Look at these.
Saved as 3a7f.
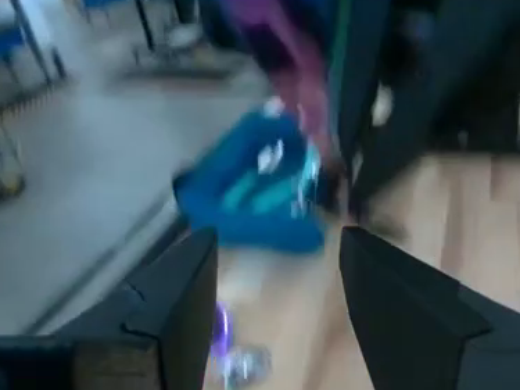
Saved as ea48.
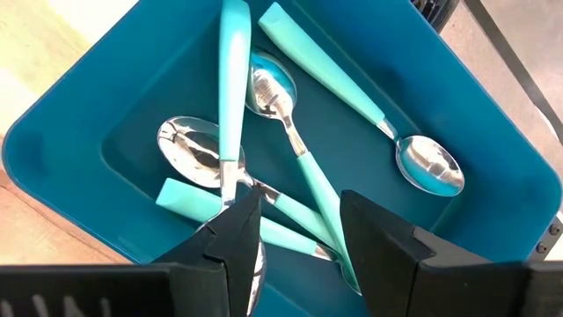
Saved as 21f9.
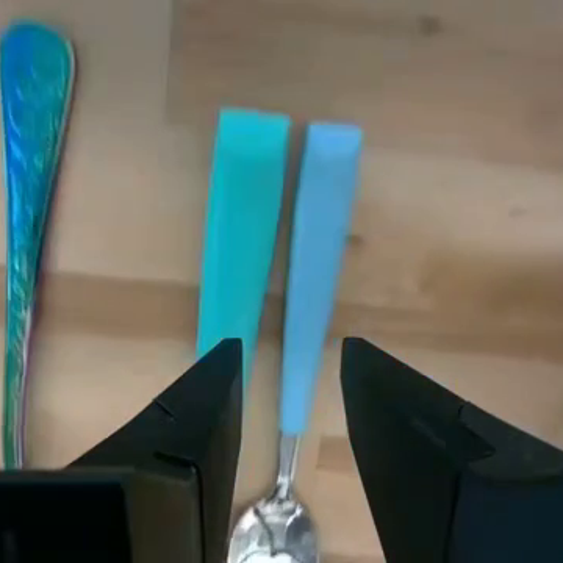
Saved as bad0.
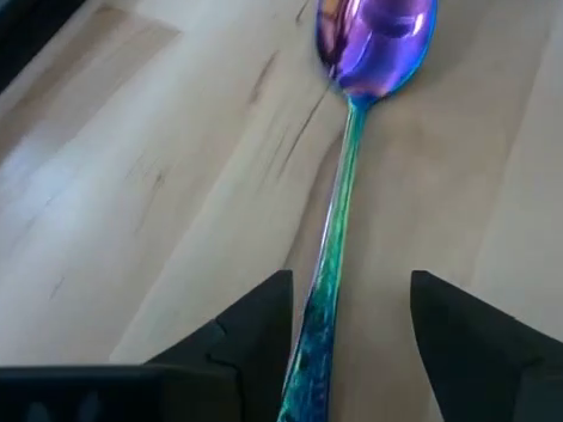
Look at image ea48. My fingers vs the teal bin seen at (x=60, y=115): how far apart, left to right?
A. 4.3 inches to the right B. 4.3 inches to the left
B
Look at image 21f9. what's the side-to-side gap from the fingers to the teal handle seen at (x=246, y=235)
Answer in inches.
0.5 inches to the left
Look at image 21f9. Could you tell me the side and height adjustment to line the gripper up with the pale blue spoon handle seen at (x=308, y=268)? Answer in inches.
0.1 inches to the right and 0.4 inches up
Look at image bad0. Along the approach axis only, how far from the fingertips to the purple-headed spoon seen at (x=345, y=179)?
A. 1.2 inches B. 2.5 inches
A
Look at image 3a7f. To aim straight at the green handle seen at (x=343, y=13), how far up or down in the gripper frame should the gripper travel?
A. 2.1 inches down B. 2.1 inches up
B
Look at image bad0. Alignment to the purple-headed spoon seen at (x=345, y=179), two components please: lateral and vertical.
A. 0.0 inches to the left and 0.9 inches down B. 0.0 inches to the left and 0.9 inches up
B
